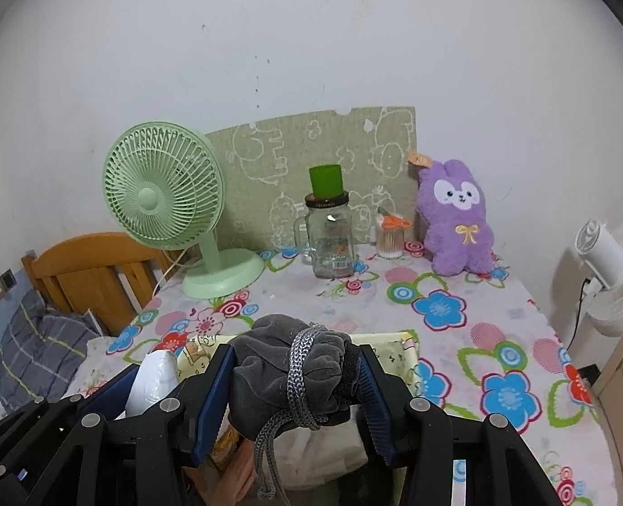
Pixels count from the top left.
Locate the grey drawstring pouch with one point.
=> (292, 369)
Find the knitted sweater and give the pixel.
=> can't see any knitted sweater
